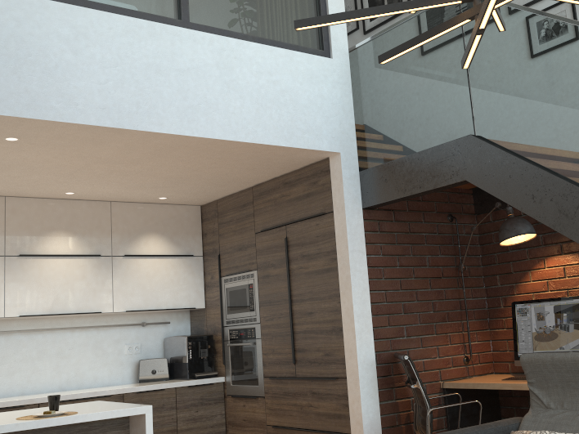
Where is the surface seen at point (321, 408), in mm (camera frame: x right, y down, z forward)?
(230, 1351, 5170)

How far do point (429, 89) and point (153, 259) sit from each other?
9.79 ft

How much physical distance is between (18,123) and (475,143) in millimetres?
2596

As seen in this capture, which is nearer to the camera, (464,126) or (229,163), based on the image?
(464,126)

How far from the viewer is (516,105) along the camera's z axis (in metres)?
4.10

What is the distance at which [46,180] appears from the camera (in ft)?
17.5

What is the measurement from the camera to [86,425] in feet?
13.2

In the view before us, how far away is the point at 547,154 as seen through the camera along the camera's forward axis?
3.92 metres

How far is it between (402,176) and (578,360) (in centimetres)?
173

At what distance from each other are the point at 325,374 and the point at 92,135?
2.30 metres

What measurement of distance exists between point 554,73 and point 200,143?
216 cm

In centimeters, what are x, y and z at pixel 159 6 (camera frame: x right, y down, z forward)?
(-81, -131, 450)

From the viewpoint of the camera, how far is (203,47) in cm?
458

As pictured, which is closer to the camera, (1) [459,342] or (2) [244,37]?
(2) [244,37]

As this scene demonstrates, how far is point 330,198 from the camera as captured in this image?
16.9ft

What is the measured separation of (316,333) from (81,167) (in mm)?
2020

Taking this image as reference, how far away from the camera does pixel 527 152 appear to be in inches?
159

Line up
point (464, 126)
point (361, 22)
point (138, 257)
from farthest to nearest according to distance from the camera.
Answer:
point (361, 22) → point (138, 257) → point (464, 126)

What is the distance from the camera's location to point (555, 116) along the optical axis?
388 cm

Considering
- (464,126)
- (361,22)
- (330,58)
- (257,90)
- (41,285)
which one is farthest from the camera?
(361,22)

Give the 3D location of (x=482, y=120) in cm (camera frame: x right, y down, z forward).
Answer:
(116, -58, 430)

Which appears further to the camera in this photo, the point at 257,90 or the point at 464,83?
the point at 257,90

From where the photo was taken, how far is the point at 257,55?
190 inches
